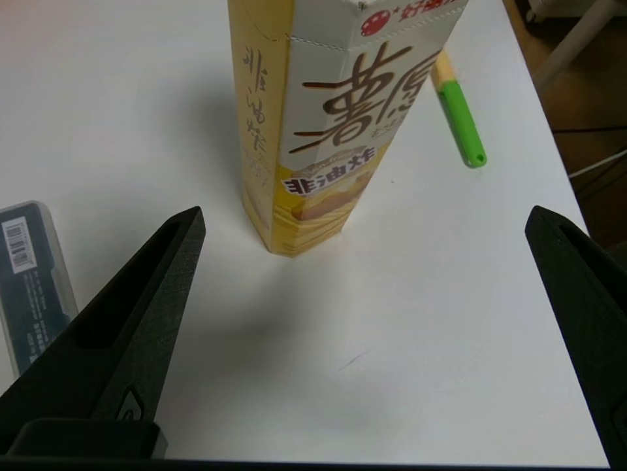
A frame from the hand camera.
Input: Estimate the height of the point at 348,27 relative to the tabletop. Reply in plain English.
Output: It's 8.0 inches up.
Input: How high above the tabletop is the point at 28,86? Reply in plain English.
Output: Its height is 0.0 inches.
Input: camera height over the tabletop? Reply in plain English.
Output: It's 10.9 inches up.
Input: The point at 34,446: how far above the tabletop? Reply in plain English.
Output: It's 8.1 inches up.
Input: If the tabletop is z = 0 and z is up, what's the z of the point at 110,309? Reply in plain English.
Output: It's 7.2 inches up.
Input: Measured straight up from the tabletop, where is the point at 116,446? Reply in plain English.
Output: Its height is 8.2 inches.
